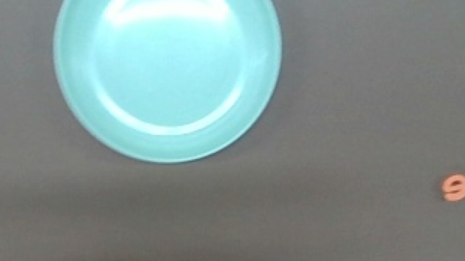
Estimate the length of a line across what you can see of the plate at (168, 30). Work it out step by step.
True size ≈ 19.8 cm
Edge pixels: (54, 48), (281, 48)
Size in the image = 281 - 54 = 227 px
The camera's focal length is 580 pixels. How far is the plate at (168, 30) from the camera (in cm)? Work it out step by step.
Depth = focal length * true size / size in the image = 580 * 19.8 / 227 = 50.6 cm
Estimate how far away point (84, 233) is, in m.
0.559
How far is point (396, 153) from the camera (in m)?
0.555
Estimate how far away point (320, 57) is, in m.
0.537
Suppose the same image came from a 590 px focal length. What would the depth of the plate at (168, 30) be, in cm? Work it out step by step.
Depth = focal length * true size / size in the image = 590 * 19.8 / 227 = 51.5 cm
